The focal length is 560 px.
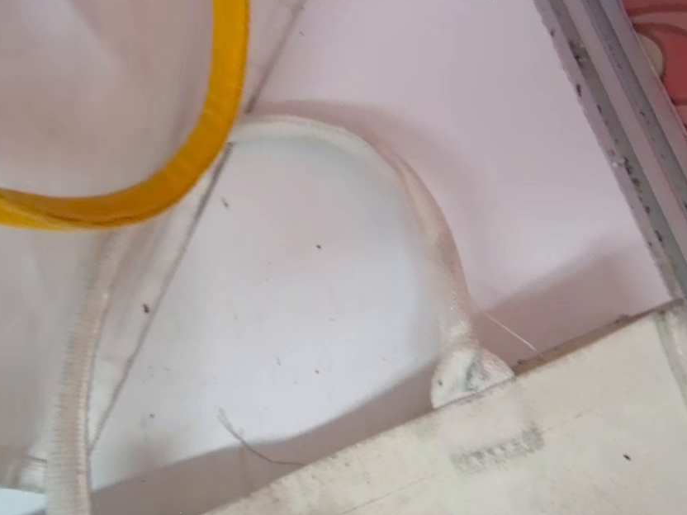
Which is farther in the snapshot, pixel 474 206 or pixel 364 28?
pixel 364 28

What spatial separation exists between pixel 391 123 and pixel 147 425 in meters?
0.206

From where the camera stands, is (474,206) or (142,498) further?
(474,206)

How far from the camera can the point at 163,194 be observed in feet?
0.725

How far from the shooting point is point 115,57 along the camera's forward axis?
20.9 centimetres

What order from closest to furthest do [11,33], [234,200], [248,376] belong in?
[11,33]
[248,376]
[234,200]

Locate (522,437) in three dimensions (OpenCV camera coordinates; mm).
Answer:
(80, 77, 245)

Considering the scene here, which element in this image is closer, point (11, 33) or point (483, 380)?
point (11, 33)

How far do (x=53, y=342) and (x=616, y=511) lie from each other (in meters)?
0.258

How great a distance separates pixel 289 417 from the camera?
0.277 m

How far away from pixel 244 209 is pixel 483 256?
0.437ft

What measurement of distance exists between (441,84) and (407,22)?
0.152 ft

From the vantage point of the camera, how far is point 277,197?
31.3 cm

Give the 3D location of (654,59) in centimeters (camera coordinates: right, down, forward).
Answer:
(19.6, -11.5, 36.2)

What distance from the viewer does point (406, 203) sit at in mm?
300

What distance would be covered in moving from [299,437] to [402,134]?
0.551 ft

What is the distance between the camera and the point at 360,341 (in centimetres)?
28.5

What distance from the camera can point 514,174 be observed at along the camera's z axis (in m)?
0.313

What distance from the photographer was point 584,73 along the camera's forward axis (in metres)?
0.356

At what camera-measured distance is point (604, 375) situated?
0.248 m

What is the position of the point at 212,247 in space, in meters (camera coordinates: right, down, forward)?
(-0.073, -0.004, 0.309)

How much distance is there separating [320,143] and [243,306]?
9.8cm

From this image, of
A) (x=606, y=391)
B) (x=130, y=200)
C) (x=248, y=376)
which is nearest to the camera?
(x=130, y=200)
